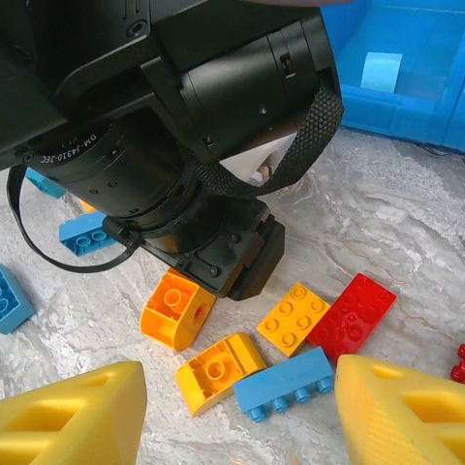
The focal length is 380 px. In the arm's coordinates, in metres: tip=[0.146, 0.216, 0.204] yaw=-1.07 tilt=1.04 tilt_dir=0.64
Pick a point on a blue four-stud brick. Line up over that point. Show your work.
Blue four-stud brick: pixel (285, 384)
Going straight down, the gripper lands at: (308, 441)
Offset right in the picture ≈ -0.009 m
Offset up in the picture ≈ 0.030 m
Picture right, in the arm's axes = (cos(yaw), sin(yaw)) = (cos(-1.07), sin(-1.07)) = (0.480, -0.877)
Picture up, in the arm's axes = (-sin(yaw), cos(yaw)) = (0.877, 0.480)
Move = offset right × picture right + offset up × picture up = -0.009 × (0.480, -0.877) + 0.030 × (0.877, 0.480) = (0.022, 0.022) m
Target = tip + move = (0.146, 0.216) + (0.022, 0.022) = (0.168, 0.238) m
Length of the move = √(0.022² + 0.022²) = 0.031 m
Lined up before the move (within 0.02 m)? 0.031 ≥ 0.02, so no
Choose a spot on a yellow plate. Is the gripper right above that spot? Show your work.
Yellow plate: pixel (294, 318)
Going straight down, the gripper lands at: (308, 441)
Offset right in the picture ≈ 0.000 m
Offset up in the picture ≈ 0.077 m
Picture right, in the arm's axes = (cos(yaw), sin(yaw)) = (cos(-1.07), sin(-1.07)) = (0.480, -0.877)
Picture up, in the arm's axes = (-sin(yaw), cos(yaw)) = (0.877, 0.480)
Move = offset right × picture right + offset up × picture up = 0.000 × (0.480, -0.877) + 0.077 × (0.877, 0.480) = (0.068, 0.037) m
Target = tip + move = (0.146, 0.216) + (0.068, 0.037) = (0.214, 0.253) m
Length of the move = √(0.068² + 0.037²) = 0.077 m
Lined up (within 0.02 m)? 0.077 ≥ 0.02, so no
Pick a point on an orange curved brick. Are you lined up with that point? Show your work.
Orange curved brick: pixel (176, 308)
Going straight down, the gripper lands at: (308, 441)
Offset right in the picture ≈ -0.083 m
Offset up in the picture ≈ 0.086 m
Picture right, in the arm's axes = (cos(yaw), sin(yaw)) = (cos(-1.07), sin(-1.07)) = (0.480, -0.877)
Picture up, in the arm's axes = (-sin(yaw), cos(yaw)) = (0.877, 0.480)
Move = offset right × picture right + offset up × picture up = -0.083 × (0.480, -0.877) + 0.086 × (0.877, 0.480) = (0.036, 0.114) m
Target = tip + move = (0.146, 0.216) + (0.036, 0.114) = (0.182, 0.330) m
Length of the move = √(0.036² + 0.114²) = 0.120 m
Lined up (within 0.02 m)? 0.120 ≥ 0.02, so no
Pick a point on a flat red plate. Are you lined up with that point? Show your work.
Flat red plate: pixel (354, 315)
Going straight down, the gripper lands at: (308, 441)
Offset right in the picture ≈ 0.041 m
Offset up in the picture ≈ 0.075 m
Picture right, in the arm's axes = (cos(yaw), sin(yaw)) = (cos(-1.07), sin(-1.07)) = (0.480, -0.877)
Picture up, in the arm's axes = (-sin(yaw), cos(yaw)) = (0.877, 0.480)
Move = offset right × picture right + offset up × picture up = 0.041 × (0.480, -0.877) + 0.075 × (0.877, 0.480) = (0.085, 0.000) m
Target = tip + move = (0.146, 0.216) + (0.085, 0.000) = (0.231, 0.216) m
Length of the move = √(0.085² + 0.000²) = 0.085 m
Lined up (within 0.02 m)? 0.085 ≥ 0.02, so no
